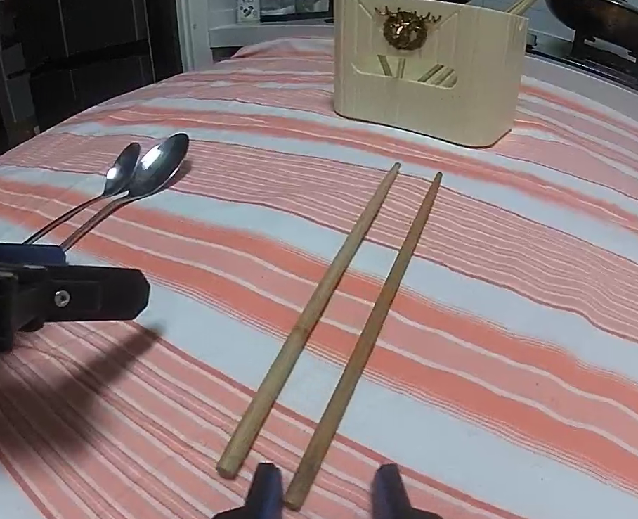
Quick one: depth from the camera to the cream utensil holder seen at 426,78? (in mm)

337 mm

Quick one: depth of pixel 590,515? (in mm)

99 mm

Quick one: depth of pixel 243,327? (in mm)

170 mm

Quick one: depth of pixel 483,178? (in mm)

288 mm

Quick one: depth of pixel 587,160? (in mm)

348 mm

